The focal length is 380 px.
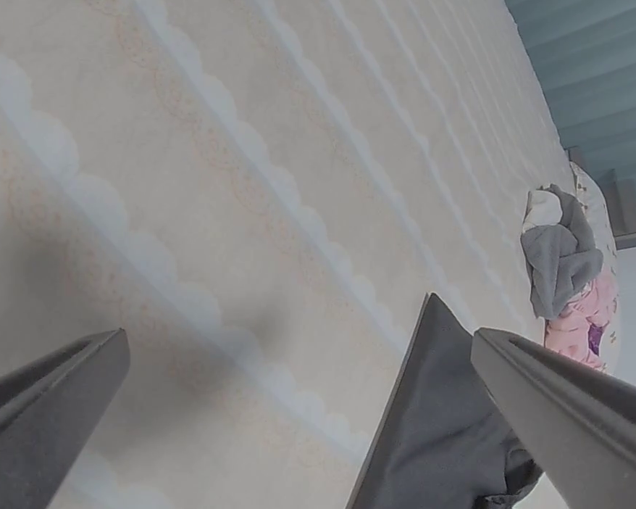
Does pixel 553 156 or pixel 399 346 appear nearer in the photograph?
pixel 399 346

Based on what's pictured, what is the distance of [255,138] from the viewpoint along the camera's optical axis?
0.181 metres

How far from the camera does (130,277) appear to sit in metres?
0.135

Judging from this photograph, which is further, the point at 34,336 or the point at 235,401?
the point at 235,401

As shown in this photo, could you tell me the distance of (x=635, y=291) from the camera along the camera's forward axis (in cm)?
122.8

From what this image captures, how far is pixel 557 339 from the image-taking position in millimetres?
579

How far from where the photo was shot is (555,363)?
0.240ft

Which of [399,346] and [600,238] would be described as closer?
[399,346]

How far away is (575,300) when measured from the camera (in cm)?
58.0

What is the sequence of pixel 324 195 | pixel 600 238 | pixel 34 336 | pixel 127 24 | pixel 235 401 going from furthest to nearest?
pixel 600 238 → pixel 324 195 → pixel 235 401 → pixel 127 24 → pixel 34 336

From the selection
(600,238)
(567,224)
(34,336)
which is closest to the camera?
(34,336)

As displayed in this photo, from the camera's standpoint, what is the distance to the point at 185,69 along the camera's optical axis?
152mm

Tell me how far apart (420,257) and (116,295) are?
226mm

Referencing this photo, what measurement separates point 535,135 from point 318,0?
2.478 ft

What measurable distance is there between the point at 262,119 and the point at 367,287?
12.2cm

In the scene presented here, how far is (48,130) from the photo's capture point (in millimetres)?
110

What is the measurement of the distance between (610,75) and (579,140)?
0.355 meters

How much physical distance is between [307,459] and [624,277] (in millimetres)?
1644

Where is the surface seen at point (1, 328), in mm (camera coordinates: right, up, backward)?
(-100, -30, -100)

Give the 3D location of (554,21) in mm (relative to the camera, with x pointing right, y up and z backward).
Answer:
(949, 846, -1130)

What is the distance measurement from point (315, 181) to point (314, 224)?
2.5cm

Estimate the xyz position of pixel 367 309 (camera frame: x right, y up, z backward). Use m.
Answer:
(0.031, -0.035, -0.241)

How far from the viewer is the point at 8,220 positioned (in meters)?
0.102
